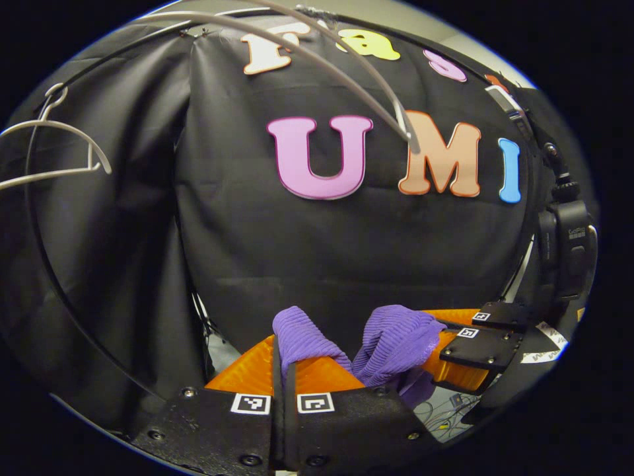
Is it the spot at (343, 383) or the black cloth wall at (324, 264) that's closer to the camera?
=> The spot at (343, 383).
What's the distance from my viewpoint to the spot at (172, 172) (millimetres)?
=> 526 mm.
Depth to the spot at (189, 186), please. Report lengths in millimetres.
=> 568 mm.
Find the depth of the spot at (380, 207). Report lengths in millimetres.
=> 578 mm.
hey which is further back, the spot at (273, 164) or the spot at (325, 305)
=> The spot at (325, 305).
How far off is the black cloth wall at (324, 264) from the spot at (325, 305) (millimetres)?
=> 164 mm.
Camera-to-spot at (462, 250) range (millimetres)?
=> 591 mm.
